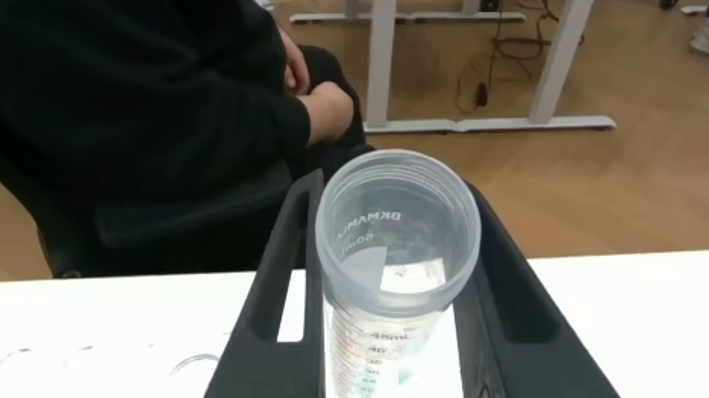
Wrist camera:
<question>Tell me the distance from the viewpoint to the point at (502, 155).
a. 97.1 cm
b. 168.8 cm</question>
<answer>b.</answer>
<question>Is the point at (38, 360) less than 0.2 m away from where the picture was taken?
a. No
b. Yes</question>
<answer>a.</answer>
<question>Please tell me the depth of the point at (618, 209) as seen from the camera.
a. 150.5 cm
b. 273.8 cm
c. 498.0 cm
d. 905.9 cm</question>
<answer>a.</answer>
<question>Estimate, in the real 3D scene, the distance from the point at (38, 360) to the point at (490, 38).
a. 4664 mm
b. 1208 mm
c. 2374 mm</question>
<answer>c.</answer>
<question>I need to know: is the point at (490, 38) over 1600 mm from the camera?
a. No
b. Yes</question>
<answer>b.</answer>
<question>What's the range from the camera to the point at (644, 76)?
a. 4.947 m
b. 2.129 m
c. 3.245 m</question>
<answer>b.</answer>
